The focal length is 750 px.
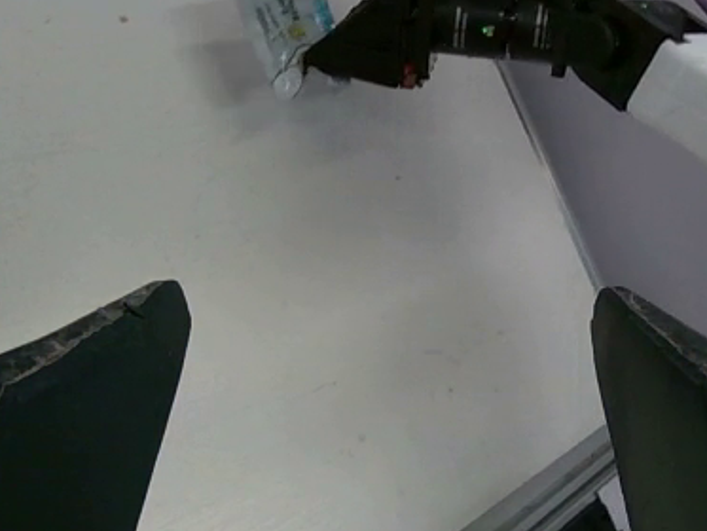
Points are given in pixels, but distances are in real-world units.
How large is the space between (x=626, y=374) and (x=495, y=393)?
57.1 centimetres

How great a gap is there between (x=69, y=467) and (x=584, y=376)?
693 millimetres

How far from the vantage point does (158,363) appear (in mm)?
142

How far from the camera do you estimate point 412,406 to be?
630 mm

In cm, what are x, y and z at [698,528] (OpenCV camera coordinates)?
(4.4, 3.3, 9.3)

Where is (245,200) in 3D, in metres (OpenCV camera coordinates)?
(-0.085, -0.053, 0.599)

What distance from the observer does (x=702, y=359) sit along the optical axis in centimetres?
9.8

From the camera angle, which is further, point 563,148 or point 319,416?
point 563,148

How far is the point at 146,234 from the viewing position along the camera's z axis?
552 millimetres

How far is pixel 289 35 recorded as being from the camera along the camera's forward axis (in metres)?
0.580

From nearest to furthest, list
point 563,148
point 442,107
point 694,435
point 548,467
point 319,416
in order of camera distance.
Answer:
1. point 694,435
2. point 319,416
3. point 548,467
4. point 442,107
5. point 563,148

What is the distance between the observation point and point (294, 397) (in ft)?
1.899

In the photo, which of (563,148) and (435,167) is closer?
(435,167)

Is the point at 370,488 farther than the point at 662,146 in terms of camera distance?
No

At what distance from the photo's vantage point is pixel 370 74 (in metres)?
0.557

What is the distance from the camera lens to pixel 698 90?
41.2cm

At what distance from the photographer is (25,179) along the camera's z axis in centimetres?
51.9

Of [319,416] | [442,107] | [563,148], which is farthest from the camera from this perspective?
[563,148]

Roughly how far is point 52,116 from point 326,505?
1.134ft

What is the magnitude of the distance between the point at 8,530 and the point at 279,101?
1.878 feet

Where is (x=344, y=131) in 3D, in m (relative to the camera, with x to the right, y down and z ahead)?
(-0.008, -0.120, 0.666)

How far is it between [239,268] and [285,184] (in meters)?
0.085

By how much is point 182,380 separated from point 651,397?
0.463m
